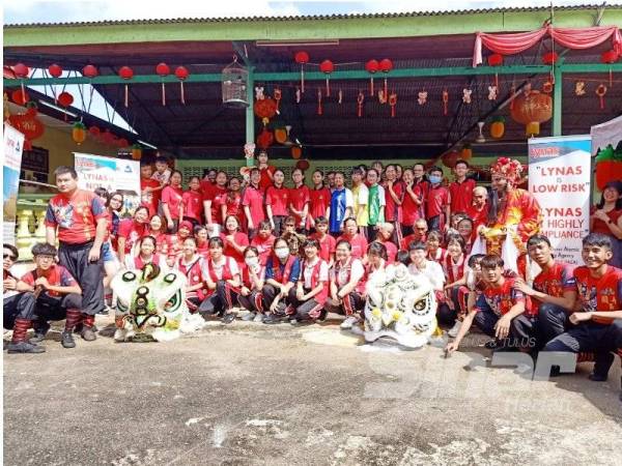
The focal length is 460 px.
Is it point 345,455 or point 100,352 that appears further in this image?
point 100,352

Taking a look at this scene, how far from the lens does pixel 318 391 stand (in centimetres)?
316

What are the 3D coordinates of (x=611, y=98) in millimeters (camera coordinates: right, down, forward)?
(6710, -3001, 10281)

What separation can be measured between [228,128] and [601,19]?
890cm

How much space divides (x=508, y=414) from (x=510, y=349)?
4.14 ft

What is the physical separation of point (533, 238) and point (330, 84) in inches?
266

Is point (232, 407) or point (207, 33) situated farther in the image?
point (207, 33)

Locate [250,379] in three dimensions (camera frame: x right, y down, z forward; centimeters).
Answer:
(-45, 109, 342)

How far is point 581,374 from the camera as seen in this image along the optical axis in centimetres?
350

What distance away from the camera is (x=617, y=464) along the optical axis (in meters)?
2.23

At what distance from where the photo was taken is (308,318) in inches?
211

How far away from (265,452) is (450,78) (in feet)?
28.5

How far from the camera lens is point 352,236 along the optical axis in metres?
5.70

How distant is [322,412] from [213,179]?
5.20m

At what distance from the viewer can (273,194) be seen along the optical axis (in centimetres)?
686

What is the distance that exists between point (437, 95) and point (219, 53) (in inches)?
202

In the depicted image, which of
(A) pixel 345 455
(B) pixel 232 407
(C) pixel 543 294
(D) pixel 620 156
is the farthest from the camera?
(D) pixel 620 156

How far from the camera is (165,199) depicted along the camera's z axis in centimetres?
682

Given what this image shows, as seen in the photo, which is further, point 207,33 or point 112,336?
point 207,33

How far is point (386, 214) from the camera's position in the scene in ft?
21.6

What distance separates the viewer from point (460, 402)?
2.97 metres

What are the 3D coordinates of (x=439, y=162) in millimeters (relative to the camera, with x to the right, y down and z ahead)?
(3602, -1998, 12938)

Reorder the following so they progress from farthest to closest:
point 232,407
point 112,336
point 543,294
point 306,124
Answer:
1. point 306,124
2. point 112,336
3. point 543,294
4. point 232,407
